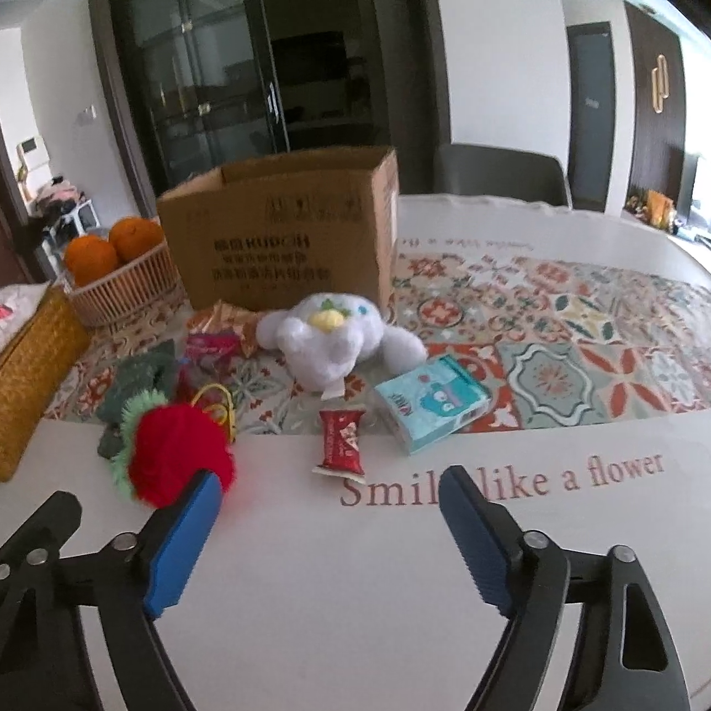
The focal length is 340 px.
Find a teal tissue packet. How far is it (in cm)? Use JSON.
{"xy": [431, 401], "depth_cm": 22.4}
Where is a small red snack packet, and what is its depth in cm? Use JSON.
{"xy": [340, 442], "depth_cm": 22.4}
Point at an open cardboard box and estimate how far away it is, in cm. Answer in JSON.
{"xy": [285, 249], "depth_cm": 29.4}
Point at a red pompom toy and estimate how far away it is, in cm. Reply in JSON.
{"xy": [180, 453], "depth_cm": 19.1}
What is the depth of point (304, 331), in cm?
23.4
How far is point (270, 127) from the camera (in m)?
1.218
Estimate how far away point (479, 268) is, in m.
0.390
